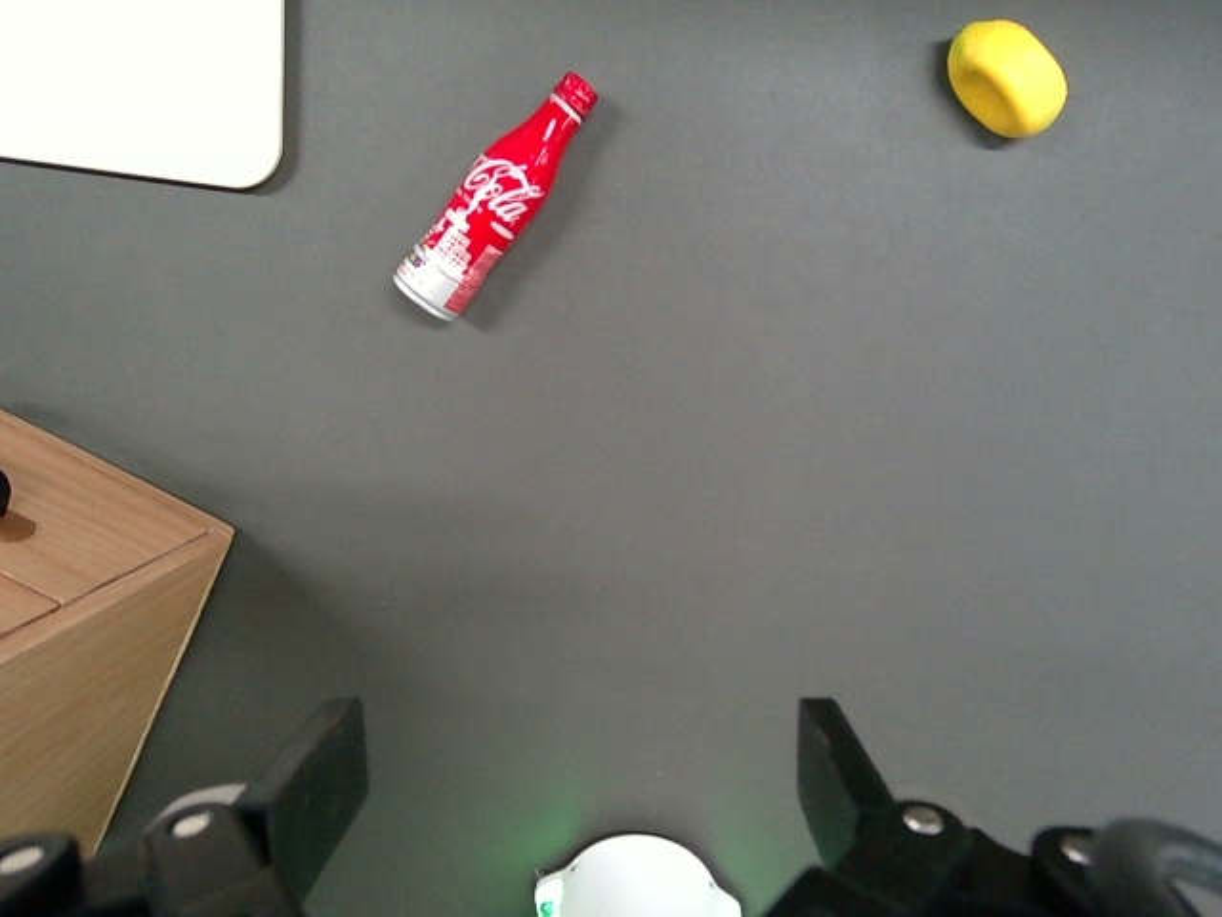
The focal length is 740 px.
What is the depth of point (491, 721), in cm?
63.9
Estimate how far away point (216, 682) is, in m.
0.64
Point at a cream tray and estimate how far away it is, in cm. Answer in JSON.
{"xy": [134, 86], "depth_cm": 52.4}
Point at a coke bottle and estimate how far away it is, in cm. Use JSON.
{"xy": [489, 201], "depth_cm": 49.0}
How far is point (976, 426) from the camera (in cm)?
56.7
